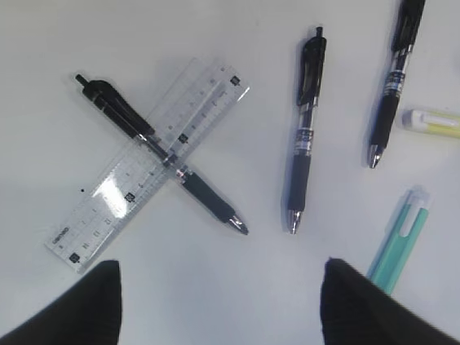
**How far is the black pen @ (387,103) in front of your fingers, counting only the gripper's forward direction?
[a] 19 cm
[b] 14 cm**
a

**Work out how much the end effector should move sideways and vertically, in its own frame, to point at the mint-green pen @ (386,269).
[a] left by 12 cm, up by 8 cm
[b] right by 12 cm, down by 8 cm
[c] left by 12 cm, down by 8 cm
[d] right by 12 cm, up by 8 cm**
b

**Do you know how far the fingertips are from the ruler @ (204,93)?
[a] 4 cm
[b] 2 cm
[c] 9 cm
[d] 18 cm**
d

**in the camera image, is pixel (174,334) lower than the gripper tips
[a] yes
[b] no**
a

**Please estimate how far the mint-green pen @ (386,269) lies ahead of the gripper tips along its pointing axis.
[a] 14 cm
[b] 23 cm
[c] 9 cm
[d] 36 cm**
a

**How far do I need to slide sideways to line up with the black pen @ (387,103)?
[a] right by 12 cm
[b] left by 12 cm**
a

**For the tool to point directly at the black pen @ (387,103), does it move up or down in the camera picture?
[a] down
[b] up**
b

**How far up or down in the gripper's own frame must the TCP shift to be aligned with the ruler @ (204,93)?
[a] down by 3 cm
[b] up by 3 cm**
b

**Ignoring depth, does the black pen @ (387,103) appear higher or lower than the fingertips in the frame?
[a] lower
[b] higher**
b

